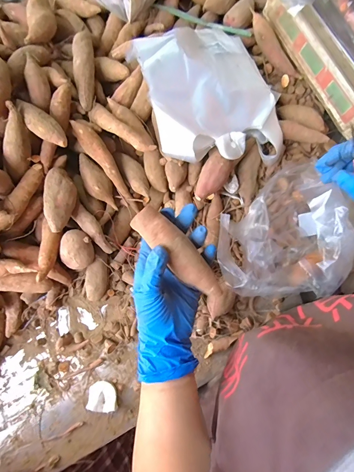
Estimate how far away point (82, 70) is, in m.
0.472
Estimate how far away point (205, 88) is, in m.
0.456
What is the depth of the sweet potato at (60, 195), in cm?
44.4
